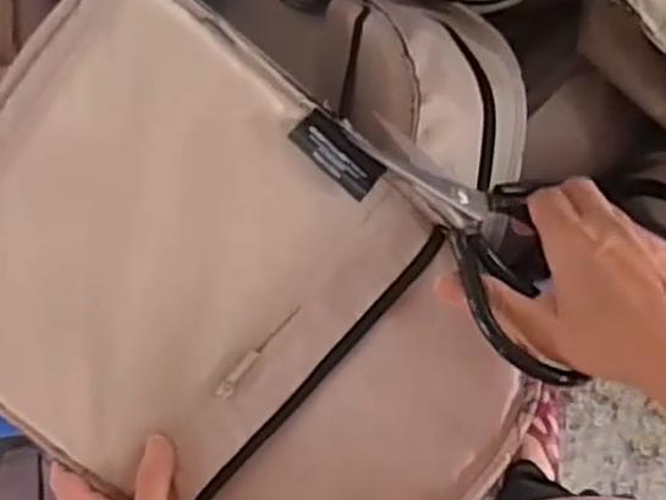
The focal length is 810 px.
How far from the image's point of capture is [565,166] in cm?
79.3

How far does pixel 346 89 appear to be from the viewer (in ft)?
2.184

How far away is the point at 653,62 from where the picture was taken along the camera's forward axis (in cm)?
72.0

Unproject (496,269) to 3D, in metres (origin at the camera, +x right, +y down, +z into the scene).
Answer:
(0.090, 0.011, 0.461)

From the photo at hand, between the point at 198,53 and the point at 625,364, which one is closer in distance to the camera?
the point at 625,364

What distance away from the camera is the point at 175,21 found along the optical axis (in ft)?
1.551

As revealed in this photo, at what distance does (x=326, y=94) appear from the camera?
687mm

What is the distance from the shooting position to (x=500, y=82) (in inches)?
25.04

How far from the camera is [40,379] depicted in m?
0.502

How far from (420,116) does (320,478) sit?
26.5 cm

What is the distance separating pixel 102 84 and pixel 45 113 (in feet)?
0.131

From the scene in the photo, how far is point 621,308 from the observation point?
416mm

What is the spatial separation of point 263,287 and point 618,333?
20.3 cm

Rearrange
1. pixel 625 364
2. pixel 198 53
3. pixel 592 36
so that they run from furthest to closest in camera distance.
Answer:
pixel 592 36 > pixel 198 53 > pixel 625 364

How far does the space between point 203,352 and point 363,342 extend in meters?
0.102

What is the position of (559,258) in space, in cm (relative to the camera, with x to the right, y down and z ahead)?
(11.8, 0.5, 44.0)

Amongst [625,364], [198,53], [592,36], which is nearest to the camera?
[625,364]

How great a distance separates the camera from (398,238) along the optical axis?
0.480 meters

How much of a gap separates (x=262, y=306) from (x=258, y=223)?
53 millimetres

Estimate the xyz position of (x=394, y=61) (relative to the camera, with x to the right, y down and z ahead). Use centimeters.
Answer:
(4.3, -13.4, 59.7)

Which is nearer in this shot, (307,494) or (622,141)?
(307,494)

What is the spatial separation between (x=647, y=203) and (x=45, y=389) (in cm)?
50.7

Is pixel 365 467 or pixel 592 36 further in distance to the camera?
pixel 592 36
